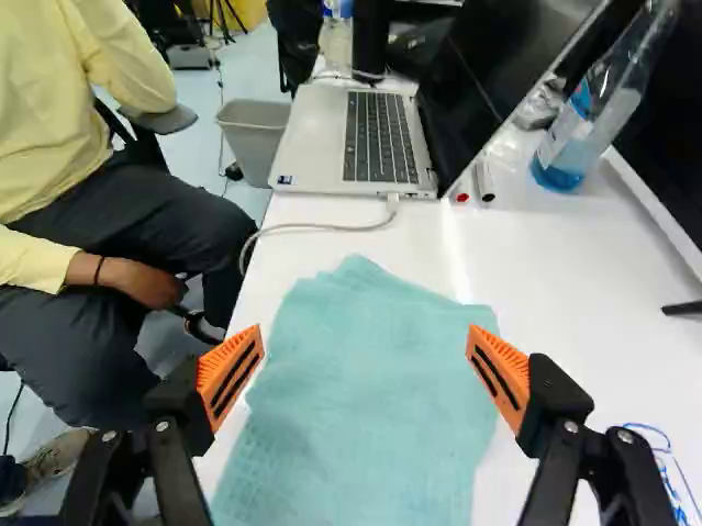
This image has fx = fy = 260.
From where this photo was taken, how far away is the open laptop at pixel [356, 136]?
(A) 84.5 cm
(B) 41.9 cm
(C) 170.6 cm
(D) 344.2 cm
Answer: B
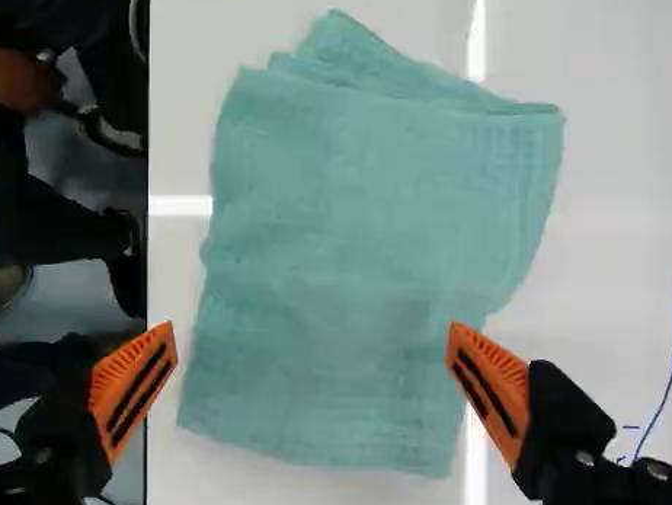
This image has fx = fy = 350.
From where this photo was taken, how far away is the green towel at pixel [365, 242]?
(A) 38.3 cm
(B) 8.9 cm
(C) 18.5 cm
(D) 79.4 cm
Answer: C
